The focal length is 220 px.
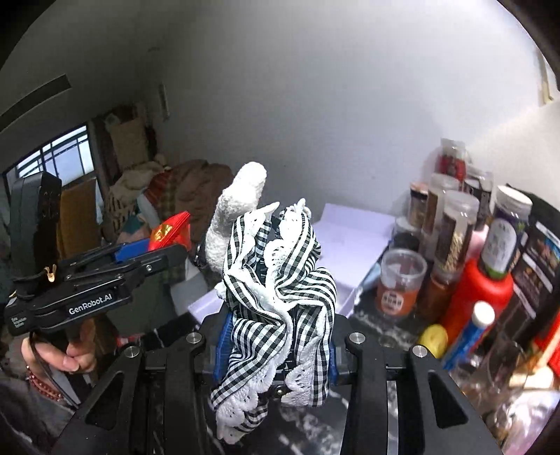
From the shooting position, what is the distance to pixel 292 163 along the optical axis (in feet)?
2.351

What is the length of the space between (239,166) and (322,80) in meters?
0.601

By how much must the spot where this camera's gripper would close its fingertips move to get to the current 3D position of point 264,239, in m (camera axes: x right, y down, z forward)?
(-0.007, -0.036, -0.024)

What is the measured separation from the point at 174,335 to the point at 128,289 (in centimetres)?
33.1

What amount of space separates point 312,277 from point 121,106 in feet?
11.736

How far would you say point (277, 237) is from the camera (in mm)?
107

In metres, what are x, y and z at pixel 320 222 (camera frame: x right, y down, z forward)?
(0.127, -0.047, 0.611)

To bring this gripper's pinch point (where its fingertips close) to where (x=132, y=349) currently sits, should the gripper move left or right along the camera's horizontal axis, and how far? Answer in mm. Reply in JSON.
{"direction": "left", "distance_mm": 58}

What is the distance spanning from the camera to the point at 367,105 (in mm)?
423

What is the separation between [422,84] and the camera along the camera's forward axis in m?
0.289

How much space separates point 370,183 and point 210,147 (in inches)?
38.50

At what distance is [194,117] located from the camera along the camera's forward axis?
116.6 cm

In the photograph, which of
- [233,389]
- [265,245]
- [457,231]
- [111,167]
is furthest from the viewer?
[111,167]

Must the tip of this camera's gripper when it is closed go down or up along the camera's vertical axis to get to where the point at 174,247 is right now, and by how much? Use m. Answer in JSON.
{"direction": "up", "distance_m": 0.029}

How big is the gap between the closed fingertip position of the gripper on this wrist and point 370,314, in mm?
316

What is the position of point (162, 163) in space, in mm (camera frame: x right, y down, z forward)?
(-1300, -871, 2119)

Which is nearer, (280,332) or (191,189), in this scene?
(280,332)

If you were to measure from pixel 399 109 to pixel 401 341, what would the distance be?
482 mm

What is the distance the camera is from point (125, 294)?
0.107 m

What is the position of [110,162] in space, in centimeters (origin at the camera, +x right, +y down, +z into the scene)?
(-240.9, -110.6, 229.1)

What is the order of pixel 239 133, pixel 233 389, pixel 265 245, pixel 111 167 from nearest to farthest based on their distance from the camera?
pixel 233 389 < pixel 265 245 < pixel 239 133 < pixel 111 167

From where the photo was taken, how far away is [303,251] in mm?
101

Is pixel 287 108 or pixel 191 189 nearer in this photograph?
pixel 287 108

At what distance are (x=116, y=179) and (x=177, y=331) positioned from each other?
8.631 feet

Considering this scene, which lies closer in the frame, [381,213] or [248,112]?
[381,213]

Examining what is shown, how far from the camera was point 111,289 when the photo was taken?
10.1 cm

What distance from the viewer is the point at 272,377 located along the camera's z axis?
0.082m
